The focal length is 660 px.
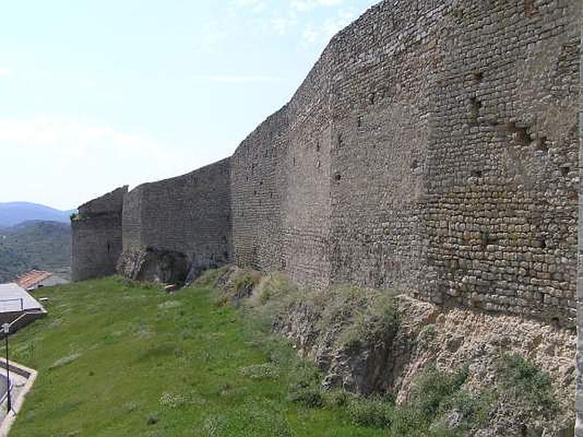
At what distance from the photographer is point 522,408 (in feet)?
22.9

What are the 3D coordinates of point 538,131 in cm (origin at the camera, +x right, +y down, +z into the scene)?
(293, -103, 779)

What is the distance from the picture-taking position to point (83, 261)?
4041cm

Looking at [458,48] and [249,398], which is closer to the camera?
[458,48]

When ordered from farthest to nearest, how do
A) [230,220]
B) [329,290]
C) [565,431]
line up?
[230,220] → [329,290] → [565,431]

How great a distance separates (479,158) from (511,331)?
2317mm

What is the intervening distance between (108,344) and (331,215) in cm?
857

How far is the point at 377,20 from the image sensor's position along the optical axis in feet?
39.1

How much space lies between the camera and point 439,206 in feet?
31.1

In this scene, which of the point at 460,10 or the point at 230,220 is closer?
the point at 460,10

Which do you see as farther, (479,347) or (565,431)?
(479,347)

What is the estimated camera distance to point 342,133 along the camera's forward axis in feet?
44.3

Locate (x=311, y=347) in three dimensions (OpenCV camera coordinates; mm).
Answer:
(370, 2386, 12141)

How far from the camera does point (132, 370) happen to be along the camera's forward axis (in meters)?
15.1

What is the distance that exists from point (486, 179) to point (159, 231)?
25.5 meters

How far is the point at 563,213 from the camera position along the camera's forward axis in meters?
7.37

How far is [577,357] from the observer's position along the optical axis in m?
5.11

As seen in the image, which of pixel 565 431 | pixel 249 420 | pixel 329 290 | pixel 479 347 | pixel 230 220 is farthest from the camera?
pixel 230 220

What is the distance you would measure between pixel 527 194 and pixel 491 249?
0.91m

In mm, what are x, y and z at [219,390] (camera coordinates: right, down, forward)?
(-1282, 3077, 11750)

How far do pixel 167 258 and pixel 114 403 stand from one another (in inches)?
710

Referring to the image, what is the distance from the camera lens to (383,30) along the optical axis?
38.3 feet

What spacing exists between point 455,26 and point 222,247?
60.8ft
